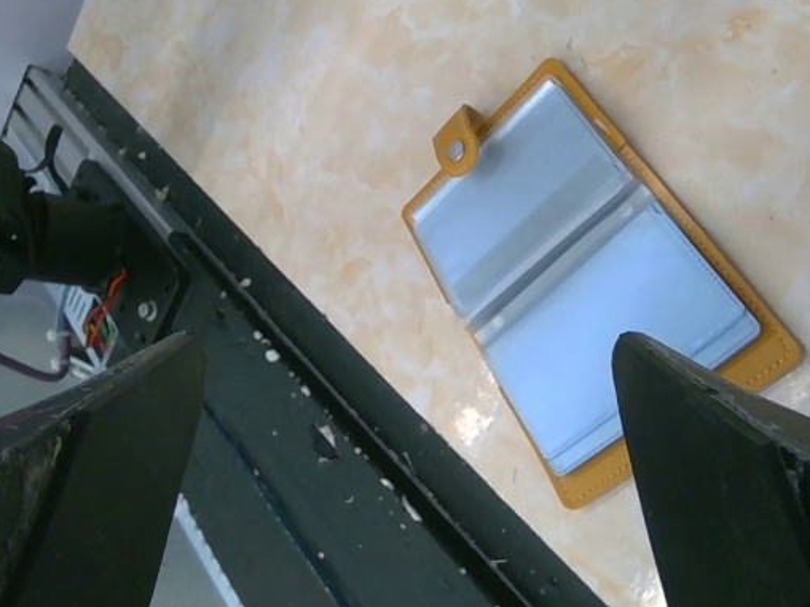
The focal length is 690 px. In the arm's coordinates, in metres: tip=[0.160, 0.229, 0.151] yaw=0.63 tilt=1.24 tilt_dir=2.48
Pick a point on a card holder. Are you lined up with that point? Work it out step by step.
Card holder: at (573, 260)
Where the gripper would land if lowered straight down: (648, 384)
Error right in the image ~ -0.023 m
Error up in the image ~ 0.049 m
Image right, in the arm's axes = (cos(yaw), sin(yaw)) = (cos(0.63), sin(0.63)) = (0.808, 0.589)
Image up, in the arm's axes = (-sin(yaw), cos(yaw)) = (-0.589, 0.808)
Move = error right * image right + error up * image up = -0.023 * (0.808, 0.589) + 0.049 * (-0.589, 0.808) = (-0.047, 0.026) m
New position = tip + move = (0.160, 0.229) + (-0.047, 0.026) = (0.113, 0.255) m
Distance to move = sqrt((-0.047)**2 + 0.026**2) = 0.054 m
Lined up (within 0.02 m)? 0.054 >= 0.02, so no
